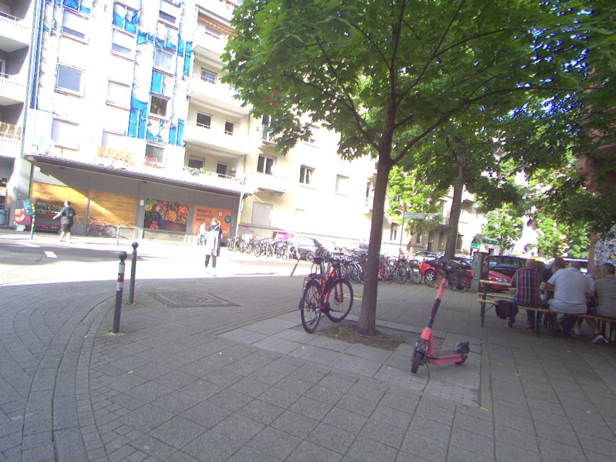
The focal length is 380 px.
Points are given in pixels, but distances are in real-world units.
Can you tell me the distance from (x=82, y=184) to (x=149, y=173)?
11.7 feet

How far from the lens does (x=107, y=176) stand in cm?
2092

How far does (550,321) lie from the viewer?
707 centimetres

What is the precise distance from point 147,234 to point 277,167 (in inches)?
421

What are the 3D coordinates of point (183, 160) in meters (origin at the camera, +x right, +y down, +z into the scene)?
(-7.95, -4.31, 23.81)

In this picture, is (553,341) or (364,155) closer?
(364,155)

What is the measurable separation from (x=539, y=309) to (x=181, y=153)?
2163cm

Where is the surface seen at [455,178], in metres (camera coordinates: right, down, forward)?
(7.10, -2.43, 18.91)

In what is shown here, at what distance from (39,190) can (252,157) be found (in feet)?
43.1

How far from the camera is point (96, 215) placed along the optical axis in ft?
67.8

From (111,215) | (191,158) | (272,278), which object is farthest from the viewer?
(191,158)

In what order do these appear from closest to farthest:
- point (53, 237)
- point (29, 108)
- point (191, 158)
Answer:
point (53, 237)
point (29, 108)
point (191, 158)

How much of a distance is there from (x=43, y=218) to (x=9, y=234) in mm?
3425

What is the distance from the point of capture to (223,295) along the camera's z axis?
7.60 m

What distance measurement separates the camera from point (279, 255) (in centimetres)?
2278

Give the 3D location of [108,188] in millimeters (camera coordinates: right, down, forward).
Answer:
(-11277, -2284, 20962)

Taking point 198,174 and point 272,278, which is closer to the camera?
point 272,278

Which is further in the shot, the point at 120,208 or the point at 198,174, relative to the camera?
the point at 198,174

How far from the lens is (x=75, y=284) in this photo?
7.14m

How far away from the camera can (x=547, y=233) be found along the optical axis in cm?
5258

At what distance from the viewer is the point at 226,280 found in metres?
10.1

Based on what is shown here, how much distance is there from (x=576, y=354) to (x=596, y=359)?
8.9 inches

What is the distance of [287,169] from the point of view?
29.1 m
